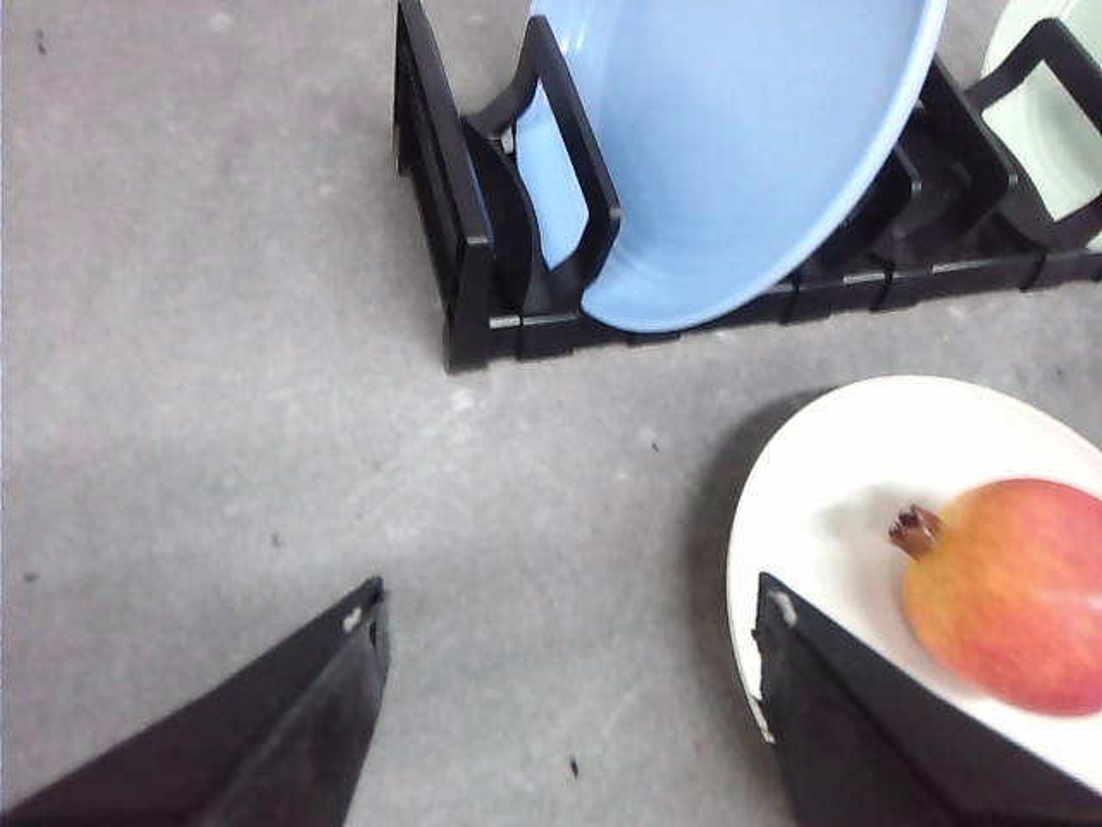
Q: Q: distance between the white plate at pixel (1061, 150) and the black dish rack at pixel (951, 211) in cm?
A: about 10.7 cm
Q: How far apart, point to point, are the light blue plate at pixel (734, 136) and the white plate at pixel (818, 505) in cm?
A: about 14.8 cm
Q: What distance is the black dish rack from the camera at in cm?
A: about 36.2 cm
